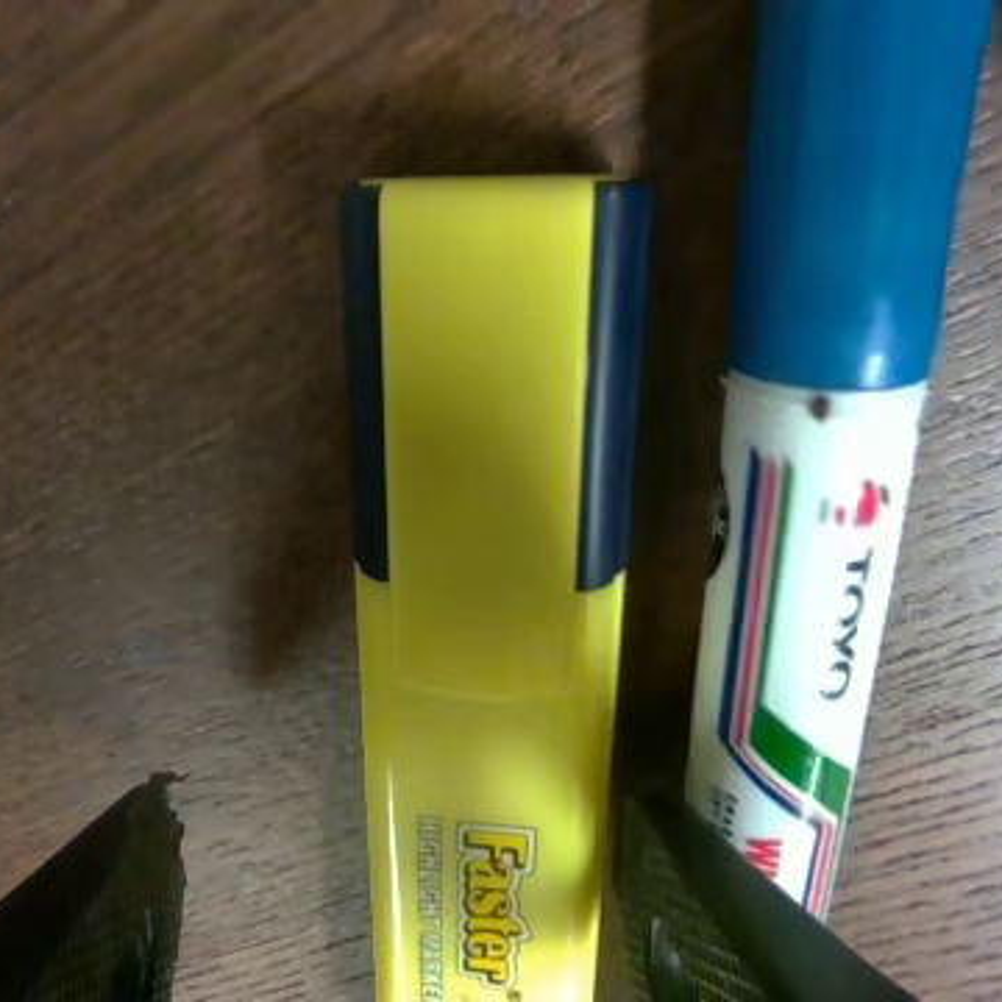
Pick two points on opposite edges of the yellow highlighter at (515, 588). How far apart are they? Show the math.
Real size ≈ 2.3 cm
Edge pixels: (357, 588), (624, 588)
Size in the image = 624 - 357 = 267 px
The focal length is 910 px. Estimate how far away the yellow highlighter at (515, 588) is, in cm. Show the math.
Depth = focal length * real size / size in the image = 910 * 2.3 / 267 = 7.8 cm
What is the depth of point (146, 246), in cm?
8.5
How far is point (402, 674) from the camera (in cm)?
8.0
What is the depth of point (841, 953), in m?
0.060
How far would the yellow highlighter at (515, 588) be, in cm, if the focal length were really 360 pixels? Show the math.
Depth = focal length * real size / size in the image = 360 * 2.3 / 267 = 3.1 cm
